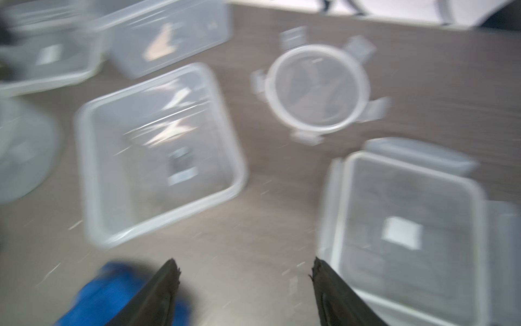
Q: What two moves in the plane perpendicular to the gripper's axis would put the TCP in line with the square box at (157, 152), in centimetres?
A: left 15.6 centimetres and down 2.7 centimetres
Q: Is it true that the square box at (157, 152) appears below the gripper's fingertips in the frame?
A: no
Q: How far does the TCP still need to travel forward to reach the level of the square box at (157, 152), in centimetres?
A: ~20.5 centimetres
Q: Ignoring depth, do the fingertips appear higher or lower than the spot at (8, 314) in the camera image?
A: higher
